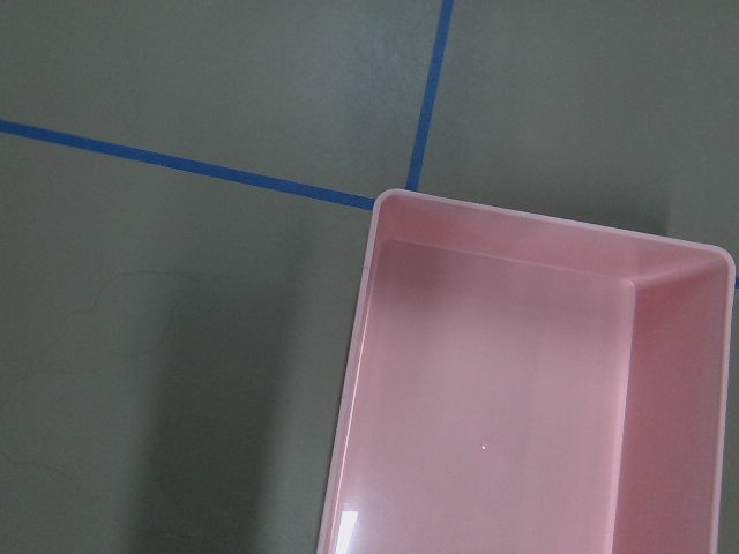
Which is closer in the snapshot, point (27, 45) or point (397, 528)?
point (397, 528)

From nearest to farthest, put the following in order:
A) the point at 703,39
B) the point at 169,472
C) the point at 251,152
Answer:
the point at 169,472 → the point at 251,152 → the point at 703,39

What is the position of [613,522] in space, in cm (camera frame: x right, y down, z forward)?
(19.3, 19.6, 42.3)

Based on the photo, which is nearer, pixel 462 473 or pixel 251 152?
pixel 462 473

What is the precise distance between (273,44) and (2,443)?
389 millimetres

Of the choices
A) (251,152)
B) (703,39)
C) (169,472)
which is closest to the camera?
(169,472)

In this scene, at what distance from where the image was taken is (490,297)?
441 millimetres

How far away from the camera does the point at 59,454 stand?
0.409m

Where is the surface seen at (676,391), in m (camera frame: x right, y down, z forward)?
(0.220, 0.084, 0.384)

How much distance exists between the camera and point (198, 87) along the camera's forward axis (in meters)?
0.454

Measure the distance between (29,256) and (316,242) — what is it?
0.755ft

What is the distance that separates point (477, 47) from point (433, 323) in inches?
9.78

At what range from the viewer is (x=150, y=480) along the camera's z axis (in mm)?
410

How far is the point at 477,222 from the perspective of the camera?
0.373 m

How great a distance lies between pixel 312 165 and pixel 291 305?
0.391 ft

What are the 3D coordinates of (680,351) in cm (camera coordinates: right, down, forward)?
(22.5, 5.5, 38.7)

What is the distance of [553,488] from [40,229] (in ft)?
1.512

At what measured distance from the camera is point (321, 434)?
1.381 ft

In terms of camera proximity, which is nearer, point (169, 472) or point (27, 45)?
point (169, 472)

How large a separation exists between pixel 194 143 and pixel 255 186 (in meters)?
0.063

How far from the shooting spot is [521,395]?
16.98 inches

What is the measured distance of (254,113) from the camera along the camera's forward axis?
0.454 metres

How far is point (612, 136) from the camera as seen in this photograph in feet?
1.542
